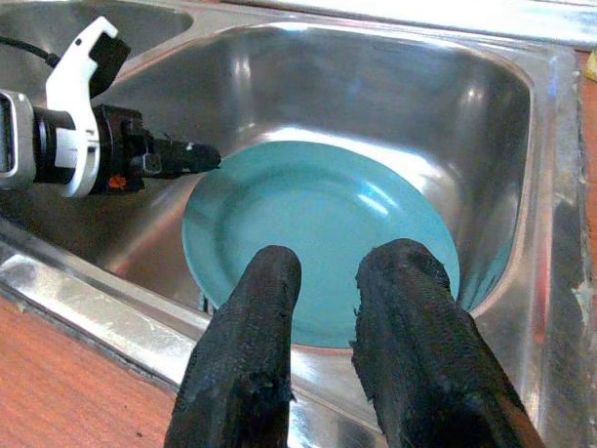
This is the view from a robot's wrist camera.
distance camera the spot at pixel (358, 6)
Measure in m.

Approximately 0.472 metres

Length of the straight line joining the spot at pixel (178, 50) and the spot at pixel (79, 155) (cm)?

Approximately 22.4 centimetres

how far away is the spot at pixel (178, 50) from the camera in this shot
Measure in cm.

Approximately 41.8 centimetres

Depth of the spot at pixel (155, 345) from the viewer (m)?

Approximately 0.155 metres

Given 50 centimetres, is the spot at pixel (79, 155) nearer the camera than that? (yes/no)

Yes

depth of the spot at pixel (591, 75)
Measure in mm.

Approximately 340 millimetres

